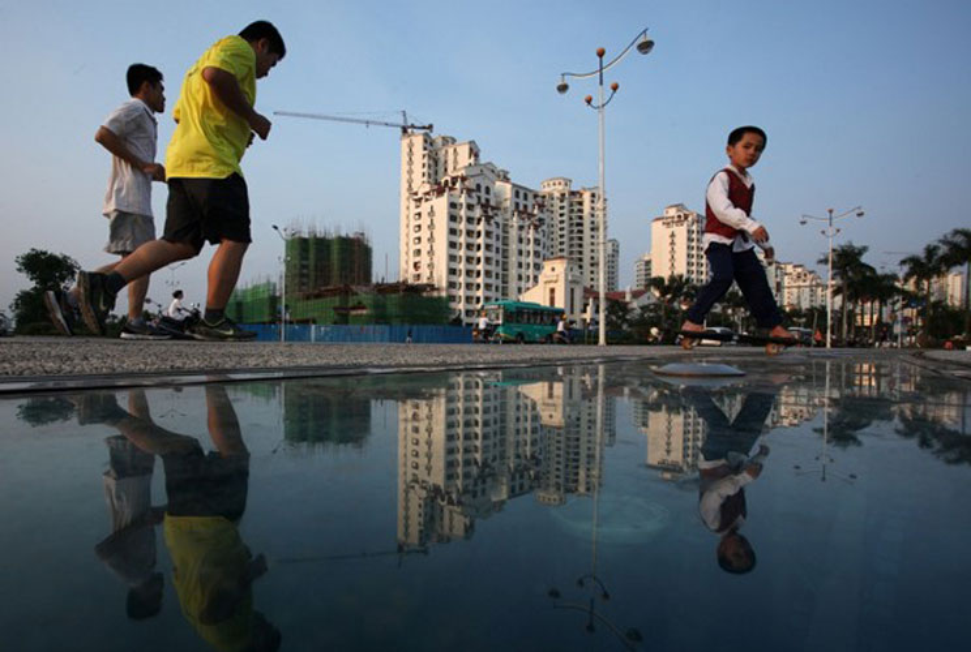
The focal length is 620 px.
1. The black sneaker @ (219, 331): how wide, in metres? Just the number.
0.11
2. What's the camera depth reading for the black sneaker @ (219, 331), in metres? Just the number.
2.96
3. Need the black sneaker @ (219, 331)'s length. Report lengths in metres. Just the number.
0.32
4. Length of the man in yellow shirt (longest side), in metres? Just the number.
1.53
